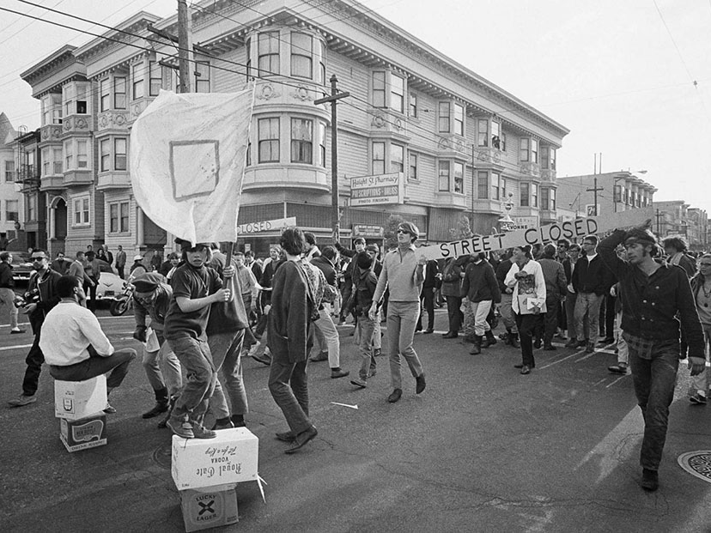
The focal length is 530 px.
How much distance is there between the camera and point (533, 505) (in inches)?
150

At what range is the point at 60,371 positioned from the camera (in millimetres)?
4841

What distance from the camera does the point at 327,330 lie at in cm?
768

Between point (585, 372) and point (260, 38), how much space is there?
19.8 meters

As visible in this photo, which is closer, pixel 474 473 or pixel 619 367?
pixel 474 473

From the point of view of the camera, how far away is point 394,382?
6.39 m

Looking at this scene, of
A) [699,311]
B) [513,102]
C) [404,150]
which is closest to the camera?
[699,311]

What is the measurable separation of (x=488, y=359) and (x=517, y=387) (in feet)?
6.24

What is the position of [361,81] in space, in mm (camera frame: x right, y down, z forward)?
(317, -9238, 26325)

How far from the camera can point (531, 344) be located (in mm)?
8000

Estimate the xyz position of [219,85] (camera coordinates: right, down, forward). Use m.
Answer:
(-6.44, -8.57, 24.73)

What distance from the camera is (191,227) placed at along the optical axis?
4.31 m

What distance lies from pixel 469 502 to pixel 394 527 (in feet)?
2.22

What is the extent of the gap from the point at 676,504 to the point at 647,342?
4.07 feet

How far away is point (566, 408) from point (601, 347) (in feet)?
15.2

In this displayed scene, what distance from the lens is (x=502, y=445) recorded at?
4.99 meters

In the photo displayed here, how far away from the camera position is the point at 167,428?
5308 mm

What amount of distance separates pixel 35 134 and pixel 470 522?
45.8m

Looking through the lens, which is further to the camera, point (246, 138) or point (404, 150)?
point (404, 150)

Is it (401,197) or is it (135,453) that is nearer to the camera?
(135,453)

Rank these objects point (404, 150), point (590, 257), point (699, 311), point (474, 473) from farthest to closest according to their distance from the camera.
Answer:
point (404, 150) → point (590, 257) → point (699, 311) → point (474, 473)

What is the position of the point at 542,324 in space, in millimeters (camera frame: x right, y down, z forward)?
(3261, 1020, 9259)

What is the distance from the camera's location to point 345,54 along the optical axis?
82.7 ft
